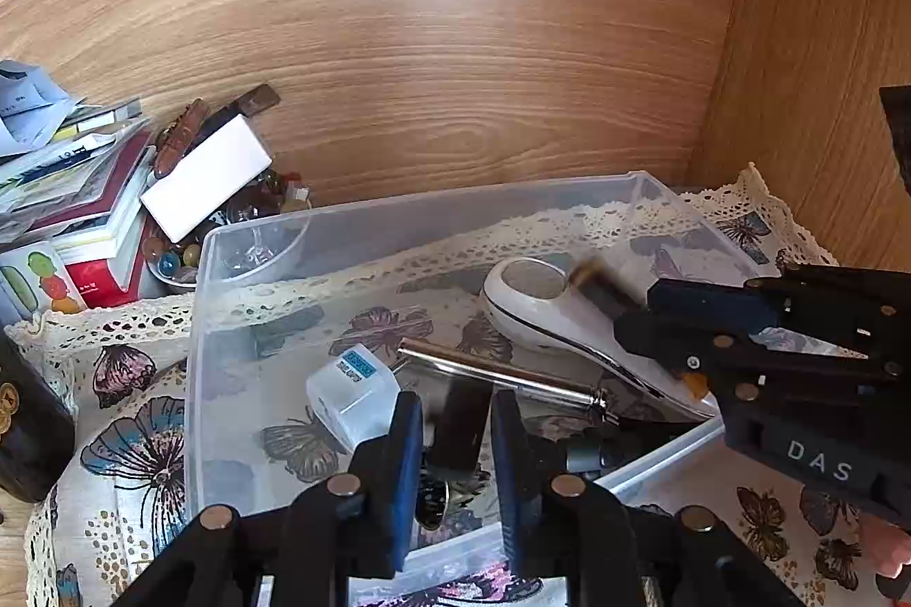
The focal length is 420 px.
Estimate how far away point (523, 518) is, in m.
0.071
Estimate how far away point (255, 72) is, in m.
0.221
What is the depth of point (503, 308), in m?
0.213
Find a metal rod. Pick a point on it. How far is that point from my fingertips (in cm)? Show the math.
Where the fingertips would meet: at (459, 407), depth ≈ 13.1 cm
Metal rod: at (542, 386), depth ≈ 19.9 cm
Forward = object depth − fingertip depth = 19.9 − 13.1 = 6.8 cm
Right of the fingertips ≈ 4.0 cm
Down from the fingertips ≈ 0.8 cm
Distance = √(forward² + right² + down²) = √(6.8² + 4.0² + 0.8²) = 7.9 cm
